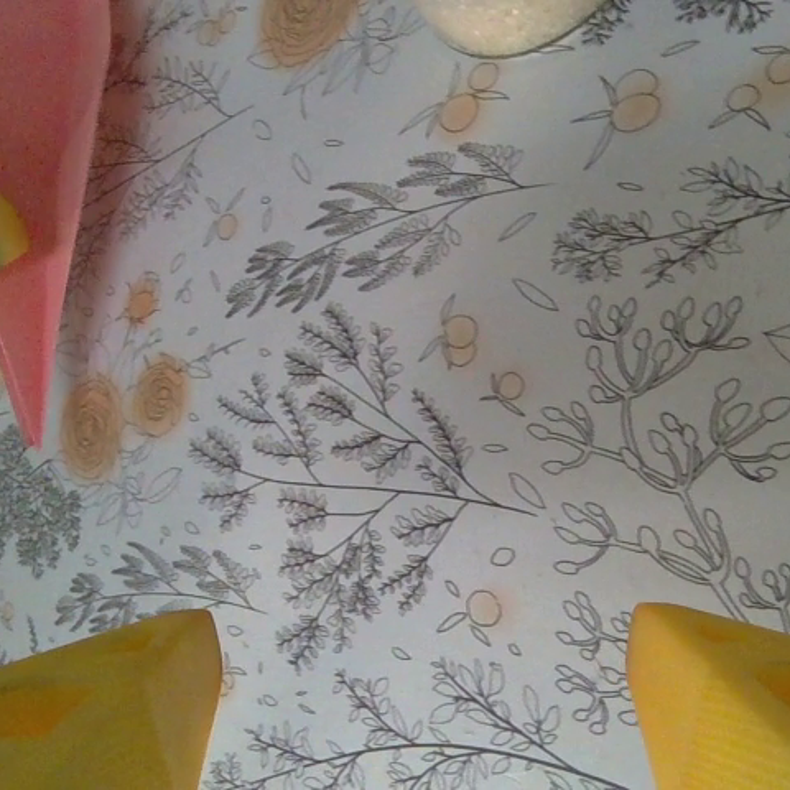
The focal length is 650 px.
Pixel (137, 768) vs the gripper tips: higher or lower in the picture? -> lower
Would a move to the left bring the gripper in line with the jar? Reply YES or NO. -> NO
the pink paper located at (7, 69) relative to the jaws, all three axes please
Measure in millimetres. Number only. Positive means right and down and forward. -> [-157, -81, 206]
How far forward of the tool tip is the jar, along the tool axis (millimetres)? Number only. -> 113
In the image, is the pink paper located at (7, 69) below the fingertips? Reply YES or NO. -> NO
